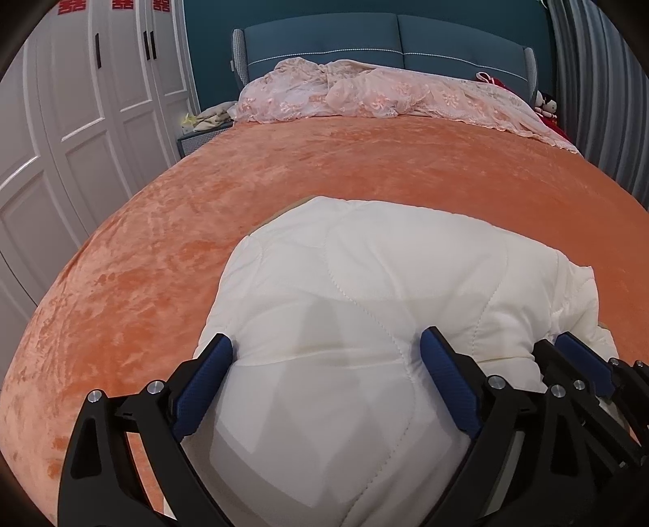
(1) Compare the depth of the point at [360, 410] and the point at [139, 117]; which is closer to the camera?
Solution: The point at [360, 410].
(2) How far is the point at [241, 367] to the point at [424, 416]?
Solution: 7.9 cm.
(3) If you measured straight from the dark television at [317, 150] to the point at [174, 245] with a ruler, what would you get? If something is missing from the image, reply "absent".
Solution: absent
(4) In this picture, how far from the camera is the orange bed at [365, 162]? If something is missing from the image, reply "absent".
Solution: 40.8 cm.
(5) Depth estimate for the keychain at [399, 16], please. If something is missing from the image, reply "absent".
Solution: absent
